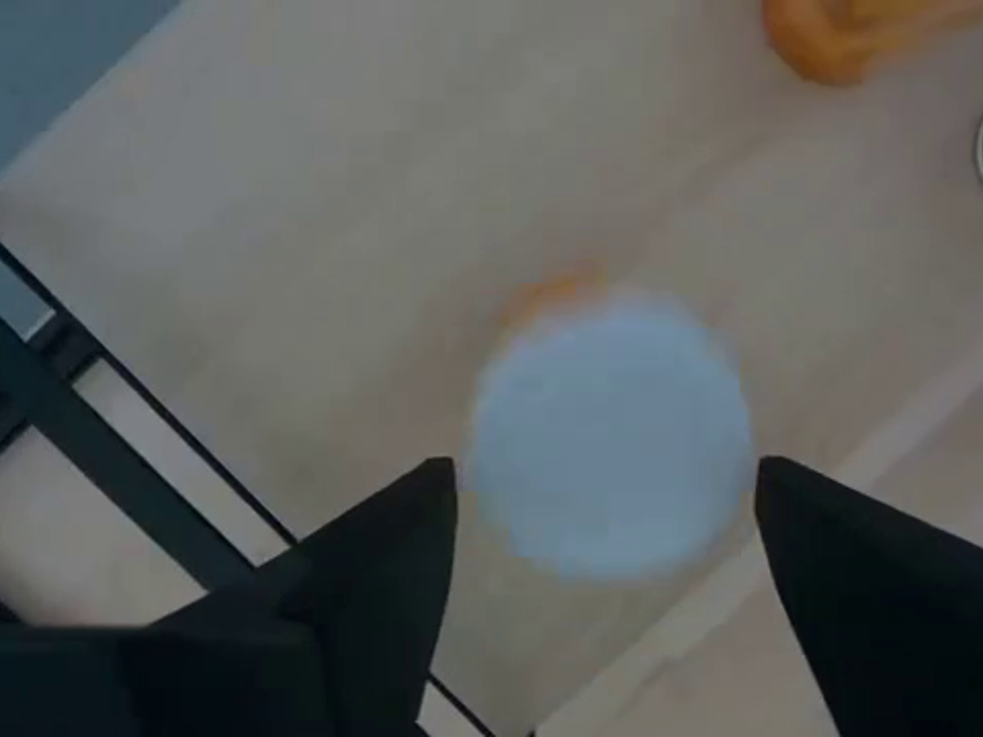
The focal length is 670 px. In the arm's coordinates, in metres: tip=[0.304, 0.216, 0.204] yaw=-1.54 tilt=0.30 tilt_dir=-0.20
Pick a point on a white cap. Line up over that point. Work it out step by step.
White cap: at (603, 461)
Where the gripper would land: (609, 490)
Error right in the image ~ -0.004 m
Error up in the image ~ 0.008 m
Image right, in the arm's axes = (cos(yaw), sin(yaw)) = (cos(-1.54), sin(-1.54)) = (0.031, -1.000)
Image up, in the arm's axes = (-sin(yaw), cos(yaw)) = (1.000, 0.031)
Move = error right * image right + error up * image up = -0.004 * (0.031, -1.000) + 0.008 * (1.000, 0.031) = (0.008, 0.004) m
New position = tip + move = (0.304, 0.216) + (0.008, 0.004) = (0.312, 0.220) m
Distance to move = sqrt(0.008**2 + 0.004**2) = 0.009 m
Lined up before moving (within 0.02 m)? 0.009 < 0.02, so yes
